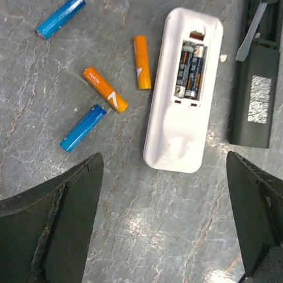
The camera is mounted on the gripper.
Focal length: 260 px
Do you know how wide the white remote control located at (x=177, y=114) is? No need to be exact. 5 centimetres
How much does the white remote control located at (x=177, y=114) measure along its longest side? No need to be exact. 13 centimetres
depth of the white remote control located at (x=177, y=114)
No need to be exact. 20 centimetres
